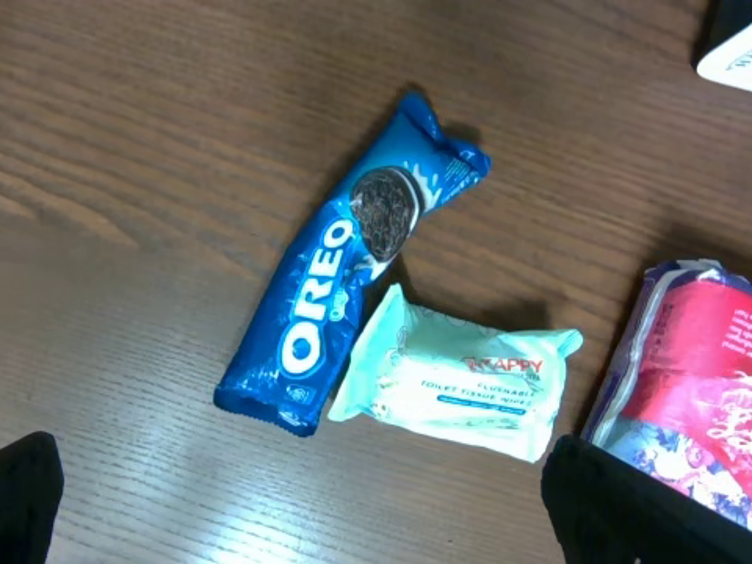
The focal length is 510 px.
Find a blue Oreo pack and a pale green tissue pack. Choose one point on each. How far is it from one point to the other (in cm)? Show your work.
Blue Oreo pack: at (419, 166), depth ≈ 26.2 cm
Pale green tissue pack: at (450, 378), depth ≈ 26.1 cm
Offset across the image ≈ 11.0 cm
Depth offset = 26.2 - 26.1 = 0.1 cm
Total distance = √(offset across the image² + depth offset²) = √(11.0² + 0.1²) = 11.0 cm
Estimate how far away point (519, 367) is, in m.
0.262
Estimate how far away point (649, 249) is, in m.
0.296
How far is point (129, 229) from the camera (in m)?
0.290
